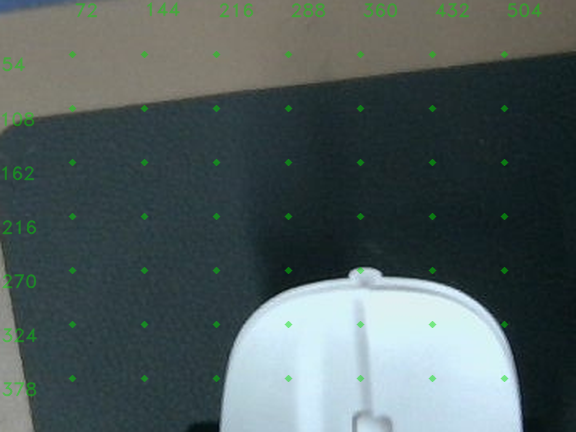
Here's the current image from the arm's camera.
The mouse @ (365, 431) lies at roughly 136 millimeters from the camera.
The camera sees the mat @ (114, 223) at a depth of 177 millimeters.
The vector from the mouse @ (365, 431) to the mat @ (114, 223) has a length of 78 millimeters.
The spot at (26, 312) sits 180 millimeters from the camera.
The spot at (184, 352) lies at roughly 180 millimeters from the camera.
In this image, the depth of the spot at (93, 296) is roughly 179 millimeters.
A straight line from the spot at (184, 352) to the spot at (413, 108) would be 79 millimeters long.
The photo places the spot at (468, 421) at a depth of 136 millimeters.
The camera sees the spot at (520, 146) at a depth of 172 millimeters.
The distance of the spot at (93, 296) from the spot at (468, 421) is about 92 millimeters.
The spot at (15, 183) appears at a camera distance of 176 millimeters.
